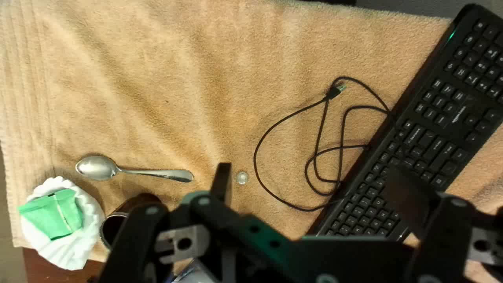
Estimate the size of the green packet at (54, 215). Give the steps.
Real span ≈ 8.1 cm
Edges: (32, 223), (78, 207)
Span in pixels = √((78 - 32)² + (223 - 207)²) = 49 px
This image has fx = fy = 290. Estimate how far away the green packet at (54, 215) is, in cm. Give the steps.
Distance from the camera = focal length · real span / span in pixels = 290 · 8.1 / 49 = 47.9 cm
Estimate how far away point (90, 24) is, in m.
0.434
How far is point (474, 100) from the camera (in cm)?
39.9
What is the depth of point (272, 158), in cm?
46.3
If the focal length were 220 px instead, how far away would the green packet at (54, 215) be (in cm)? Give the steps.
Distance from the camera = focal length · real span / span in pixels = 220 · 8.1 / 49 = 36.4 cm
